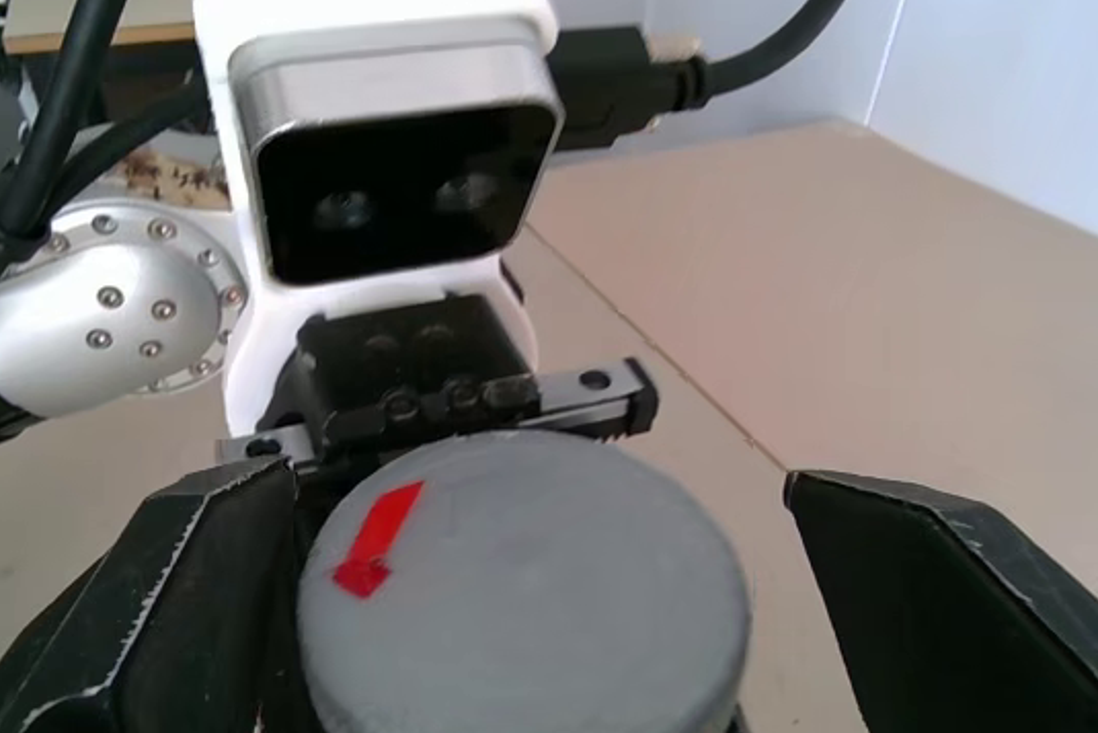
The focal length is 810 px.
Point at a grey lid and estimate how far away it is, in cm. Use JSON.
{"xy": [538, 672], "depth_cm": 7.8}
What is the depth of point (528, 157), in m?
0.11
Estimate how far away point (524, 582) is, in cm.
8.7
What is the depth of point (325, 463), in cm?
12.4
